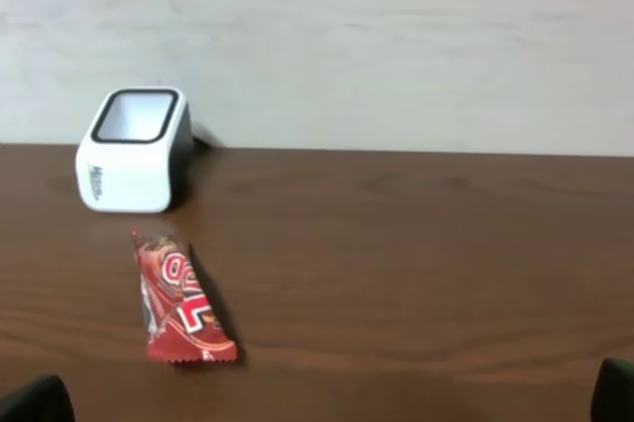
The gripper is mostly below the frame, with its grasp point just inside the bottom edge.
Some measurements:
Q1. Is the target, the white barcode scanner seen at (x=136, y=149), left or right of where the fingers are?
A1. Left.

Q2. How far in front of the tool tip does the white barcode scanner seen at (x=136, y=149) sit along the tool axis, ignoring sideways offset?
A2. About 37.3 centimetres.

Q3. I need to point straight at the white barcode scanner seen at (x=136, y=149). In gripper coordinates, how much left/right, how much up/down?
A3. 16.6 centimetres to the left, 5.7 centimetres down.

